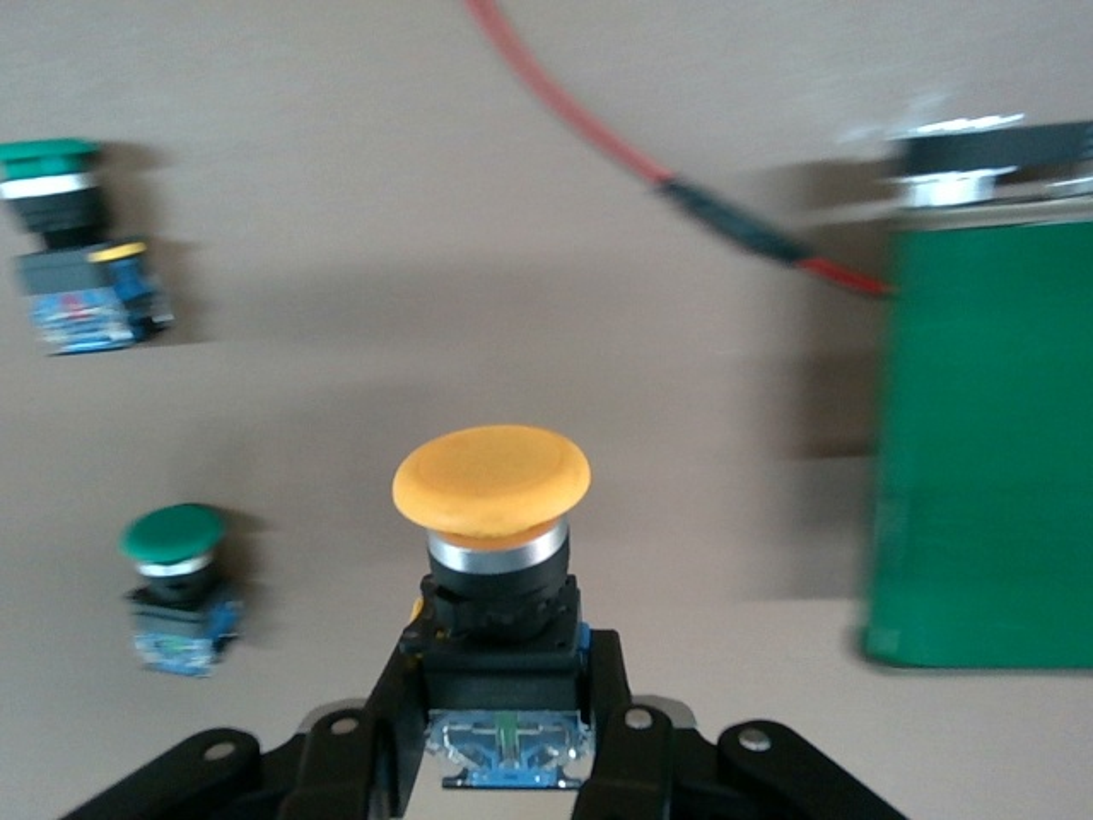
### Width of the yellow-capped button near 487,486 please.
[A] 0.025 m
[B] 0.038 m
[C] 0.016 m
B

### How far into the scene is the green-capped button near 176,533, counting from the camera?
[A] 0.166 m
[B] 0.296 m
B

### Estimate the real-world distance between the yellow-capped button near 487,486 and the green-capped button near 176,533.
[A] 0.235 m
[B] 0.139 m
[C] 0.082 m
A

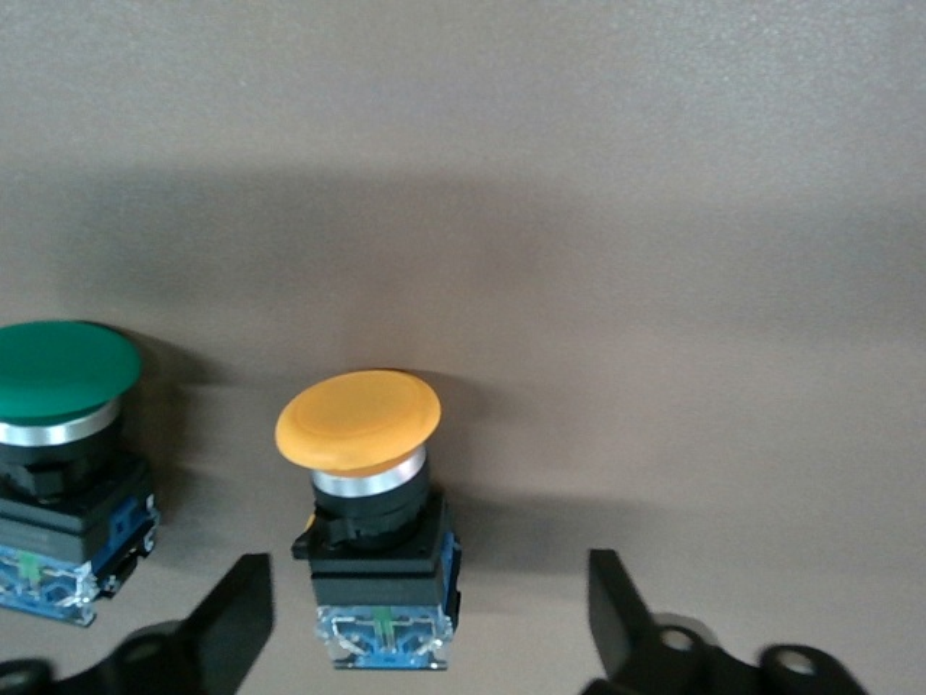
### How far into the scene is the green button near 62,368, counting from the camera?
[A] 0.134 m
[B] 0.069 m
[C] 0.502 m
[D] 0.259 m
A

### Estimate the real-world distance between the yellow-capped button near 355,423 and the green button near 62,368.
[A] 0.073 m
[B] 0.044 m
A

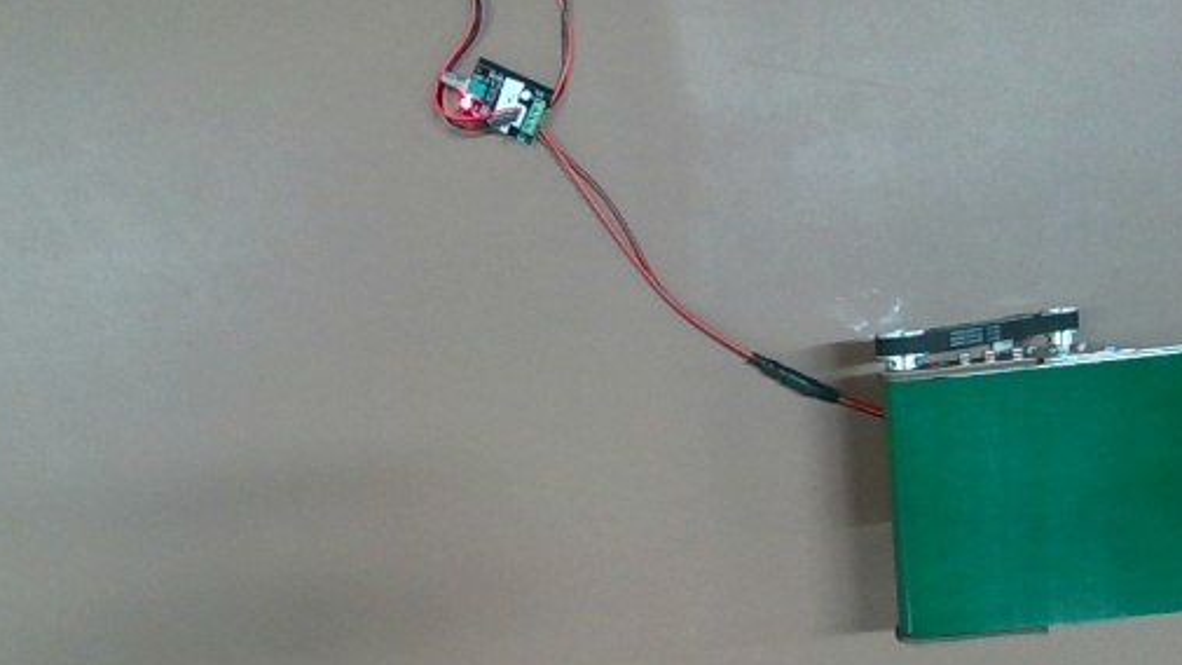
### How far into the scene is the small circuit board near 497,92, counting from the camera?
[A] 0.540 m
[B] 1.155 m
A

